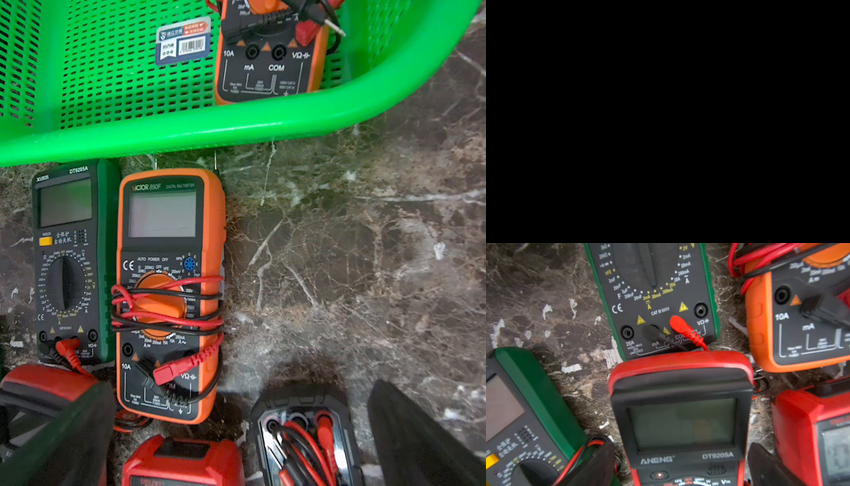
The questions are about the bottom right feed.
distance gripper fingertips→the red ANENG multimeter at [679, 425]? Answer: 2.2 centimetres
